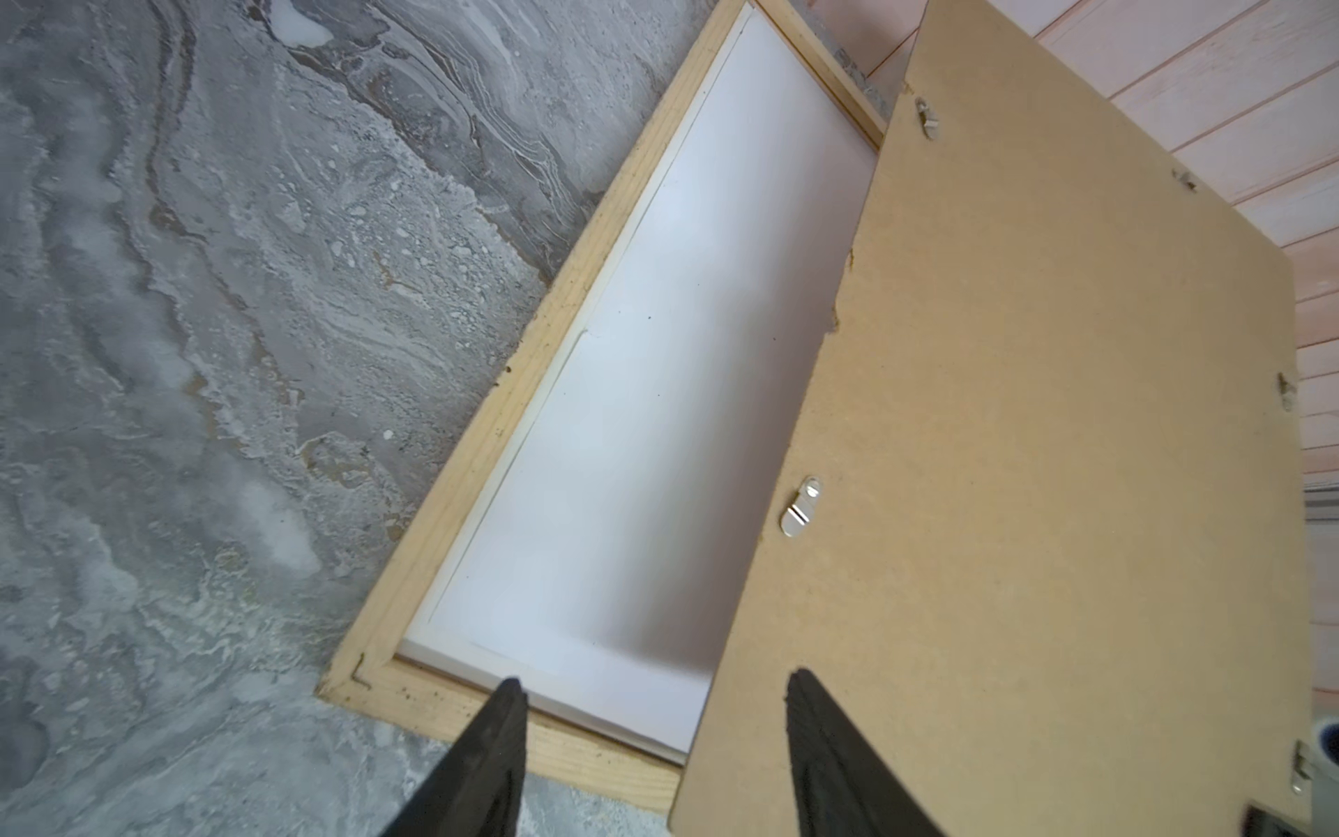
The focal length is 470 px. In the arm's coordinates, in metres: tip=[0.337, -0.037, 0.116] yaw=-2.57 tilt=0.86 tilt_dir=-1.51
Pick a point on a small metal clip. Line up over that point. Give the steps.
Small metal clip: pixel (927, 123)
Where the gripper would land: (516, 636)
Offset right in the image ≈ 0.141 m
Offset up in the image ≈ 0.201 m
Image right, in the arm's axes = (cos(yaw), sin(yaw)) = (cos(-2.57), sin(-2.57)) = (-0.841, -0.541)
Image up, in the arm's axes = (-sin(yaw), cos(yaw)) = (0.541, -0.841)
Move = offset right × image right + offset up × image up = 0.141 × (-0.841, -0.541) + 0.201 × (0.541, -0.841) = (-0.010, -0.245) m
New position = tip + move = (0.337, -0.037) + (-0.010, -0.245) = (0.327, -0.282) m
Distance to move = √((-0.010)² + (-0.245)²) = 0.245 m
Already lined up (within 0.02 m)? 0.245 ≥ 0.02, so no
